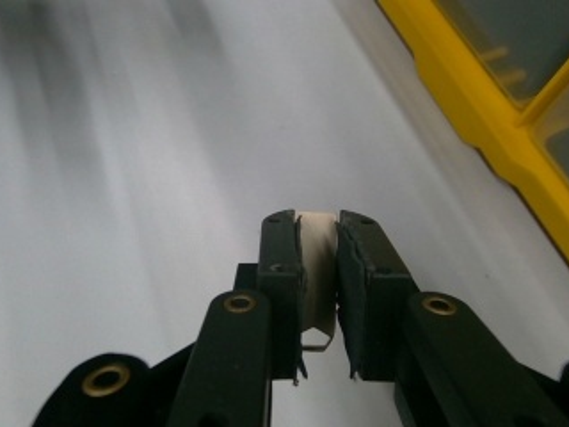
Input: What is the distance between the camera and the point at (308, 232)? Use centimetres. Just the number.
Output: 9.3
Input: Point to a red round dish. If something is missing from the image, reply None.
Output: None
Input: How far away does the case seen at (514, 150) sit from the point where this was shot? Use centimetres. Just the number. If something is missing from the image, reply None.
Output: 17.0
Input: Is the point at (123, 185) less than 8.3 centimeters from the camera?
Output: No.
